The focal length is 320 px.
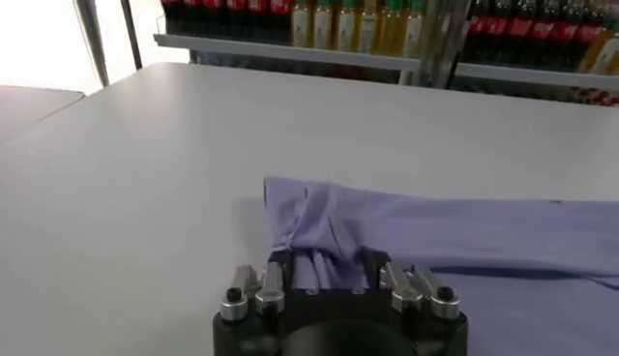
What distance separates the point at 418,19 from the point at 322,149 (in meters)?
0.86

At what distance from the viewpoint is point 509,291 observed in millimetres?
226

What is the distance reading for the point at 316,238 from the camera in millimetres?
251

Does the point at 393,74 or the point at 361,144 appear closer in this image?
the point at 361,144

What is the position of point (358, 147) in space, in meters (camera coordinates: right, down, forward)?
(0.059, -0.043, 0.387)

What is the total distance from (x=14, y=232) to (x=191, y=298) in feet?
0.51

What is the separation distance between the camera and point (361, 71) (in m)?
1.23

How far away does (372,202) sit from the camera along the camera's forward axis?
11.31 inches

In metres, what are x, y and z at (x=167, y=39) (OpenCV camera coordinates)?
(-0.479, -0.487, 1.071)

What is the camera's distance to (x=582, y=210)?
300mm

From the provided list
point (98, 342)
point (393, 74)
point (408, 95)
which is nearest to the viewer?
point (98, 342)

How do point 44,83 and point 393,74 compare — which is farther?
point 44,83

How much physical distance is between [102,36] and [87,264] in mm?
1956

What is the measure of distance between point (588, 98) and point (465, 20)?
752 millimetres

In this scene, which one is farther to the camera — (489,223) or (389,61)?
(389,61)

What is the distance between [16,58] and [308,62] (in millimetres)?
1770

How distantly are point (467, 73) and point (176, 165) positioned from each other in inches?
41.46

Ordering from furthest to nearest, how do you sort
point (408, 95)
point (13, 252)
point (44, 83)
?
point (44, 83)
point (408, 95)
point (13, 252)

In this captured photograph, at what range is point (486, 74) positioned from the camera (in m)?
1.06

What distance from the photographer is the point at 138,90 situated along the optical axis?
476 mm

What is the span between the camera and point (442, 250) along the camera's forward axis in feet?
0.85

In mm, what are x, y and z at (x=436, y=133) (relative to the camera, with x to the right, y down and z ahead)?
(173, -67, 433)

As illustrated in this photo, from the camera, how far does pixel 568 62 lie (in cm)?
106.0
